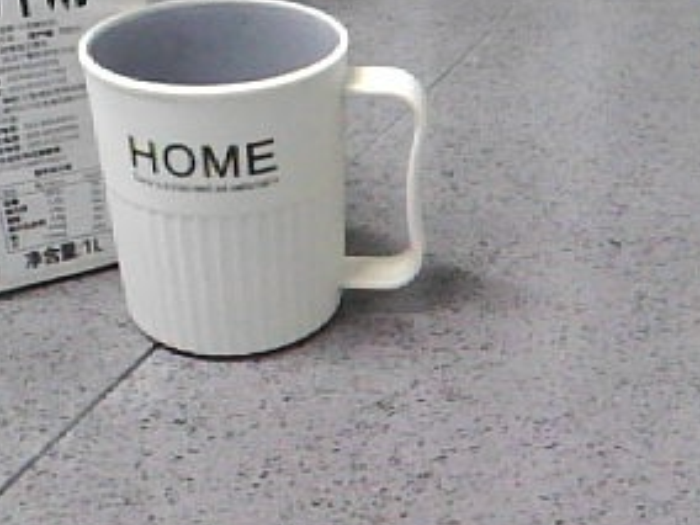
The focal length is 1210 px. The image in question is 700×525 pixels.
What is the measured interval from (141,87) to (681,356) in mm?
193

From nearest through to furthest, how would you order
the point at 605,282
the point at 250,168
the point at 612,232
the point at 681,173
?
the point at 250,168 → the point at 605,282 → the point at 612,232 → the point at 681,173

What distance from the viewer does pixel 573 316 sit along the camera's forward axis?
1.378ft

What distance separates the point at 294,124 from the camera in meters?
0.361

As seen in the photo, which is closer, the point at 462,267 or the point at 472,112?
the point at 462,267

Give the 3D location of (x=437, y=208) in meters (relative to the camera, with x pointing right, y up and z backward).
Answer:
(0.035, 0.022, -0.489)

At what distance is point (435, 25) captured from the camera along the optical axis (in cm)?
66.9

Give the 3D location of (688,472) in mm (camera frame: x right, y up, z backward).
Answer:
(98, -61, -349)

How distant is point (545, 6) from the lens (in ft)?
2.275

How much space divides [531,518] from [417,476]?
1.40 inches

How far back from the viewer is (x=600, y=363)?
395 millimetres

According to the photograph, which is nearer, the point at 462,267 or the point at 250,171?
the point at 250,171

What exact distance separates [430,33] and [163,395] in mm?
335

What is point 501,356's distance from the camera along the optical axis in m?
0.400

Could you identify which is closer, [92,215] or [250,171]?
[250,171]

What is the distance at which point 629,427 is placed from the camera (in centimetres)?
36.6

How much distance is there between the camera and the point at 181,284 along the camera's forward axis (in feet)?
1.264

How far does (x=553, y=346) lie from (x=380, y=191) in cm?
12.4

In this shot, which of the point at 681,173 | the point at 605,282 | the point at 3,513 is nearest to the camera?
the point at 3,513

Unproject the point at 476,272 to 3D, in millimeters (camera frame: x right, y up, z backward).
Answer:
(47, -4, -447)

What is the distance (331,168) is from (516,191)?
138 mm

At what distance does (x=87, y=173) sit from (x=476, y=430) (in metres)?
0.168

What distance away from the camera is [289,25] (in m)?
0.404
